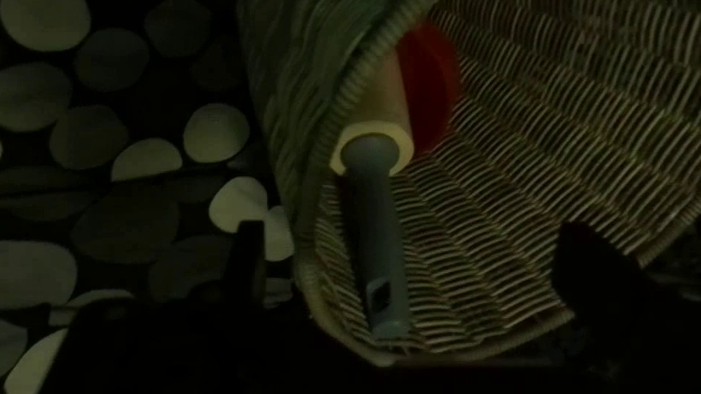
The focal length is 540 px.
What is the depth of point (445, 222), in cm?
41.0
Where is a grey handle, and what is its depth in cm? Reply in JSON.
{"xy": [372, 152], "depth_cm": 34.8}
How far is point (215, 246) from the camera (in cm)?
48.9
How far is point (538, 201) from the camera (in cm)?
39.9
